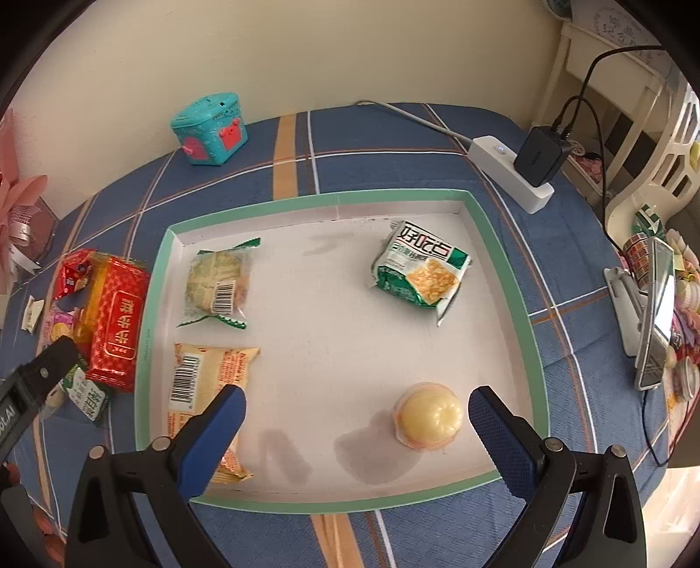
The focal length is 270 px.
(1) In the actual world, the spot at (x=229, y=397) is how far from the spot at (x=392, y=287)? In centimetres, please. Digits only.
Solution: 13.6
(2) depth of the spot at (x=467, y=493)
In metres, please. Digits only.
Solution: 0.144
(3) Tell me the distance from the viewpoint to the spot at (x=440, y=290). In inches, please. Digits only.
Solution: 7.0
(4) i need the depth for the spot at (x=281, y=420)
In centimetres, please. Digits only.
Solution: 16.8
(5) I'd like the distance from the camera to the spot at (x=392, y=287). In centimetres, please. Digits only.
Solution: 19.2
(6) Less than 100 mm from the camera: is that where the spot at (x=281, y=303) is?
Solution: Nope
